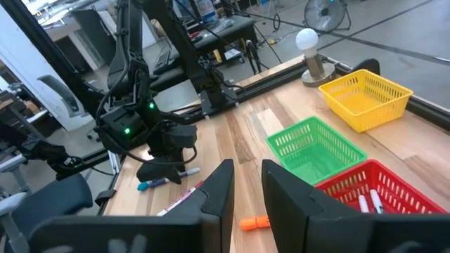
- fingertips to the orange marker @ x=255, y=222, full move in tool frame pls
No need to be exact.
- The fingertips will meet the orange marker @ x=255, y=222 after a gripper-frame move of 4 centimeters right, 22 centimeters down and 20 centimeters forward.
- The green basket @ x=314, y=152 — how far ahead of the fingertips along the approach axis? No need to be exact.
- To be level with the green basket @ x=314, y=152, the gripper must still advance 31 centimeters.
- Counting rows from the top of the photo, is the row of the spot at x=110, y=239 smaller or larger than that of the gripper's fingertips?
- The row number is larger for the spot at x=110, y=239.
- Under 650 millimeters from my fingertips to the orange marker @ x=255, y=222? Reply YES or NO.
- YES
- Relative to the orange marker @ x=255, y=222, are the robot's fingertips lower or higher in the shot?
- The robot's fingertips are higher in the shot.
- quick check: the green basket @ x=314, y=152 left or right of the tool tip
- To center on the green basket @ x=314, y=152, the arm must translate right.
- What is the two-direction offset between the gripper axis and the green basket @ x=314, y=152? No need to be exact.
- Aligning the claw with the green basket @ x=314, y=152 in the gripper's frame takes 17 centimeters right and 15 centimeters down.
